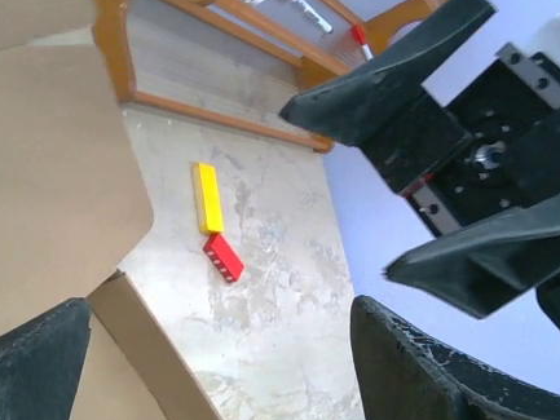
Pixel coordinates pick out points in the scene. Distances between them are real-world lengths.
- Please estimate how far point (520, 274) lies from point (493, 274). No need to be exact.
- 1 cm
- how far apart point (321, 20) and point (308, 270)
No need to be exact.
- 37 cm
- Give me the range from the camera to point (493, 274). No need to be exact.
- 24 cm
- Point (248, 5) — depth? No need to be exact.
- 53 cm
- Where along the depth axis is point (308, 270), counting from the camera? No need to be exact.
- 80 cm
